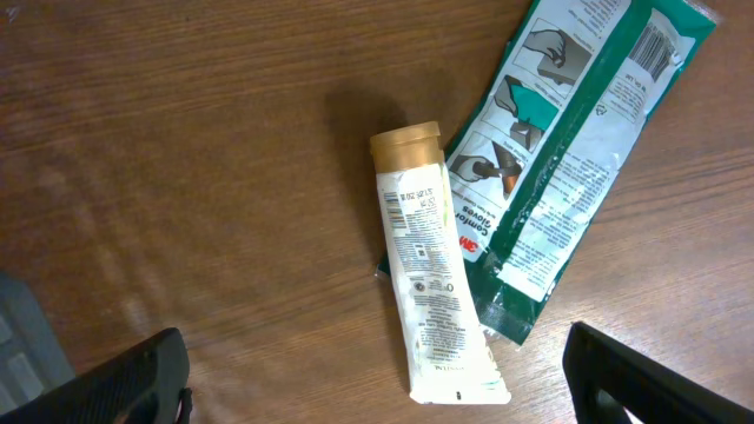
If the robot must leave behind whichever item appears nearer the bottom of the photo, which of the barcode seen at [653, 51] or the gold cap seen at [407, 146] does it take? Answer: the barcode
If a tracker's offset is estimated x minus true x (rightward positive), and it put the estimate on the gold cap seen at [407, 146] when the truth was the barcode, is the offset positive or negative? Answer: negative
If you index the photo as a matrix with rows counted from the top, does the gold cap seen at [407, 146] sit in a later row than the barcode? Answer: yes
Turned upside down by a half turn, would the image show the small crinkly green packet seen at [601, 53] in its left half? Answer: yes
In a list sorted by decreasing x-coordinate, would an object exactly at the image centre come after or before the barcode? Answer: after
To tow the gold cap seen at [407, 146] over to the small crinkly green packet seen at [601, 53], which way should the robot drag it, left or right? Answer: right
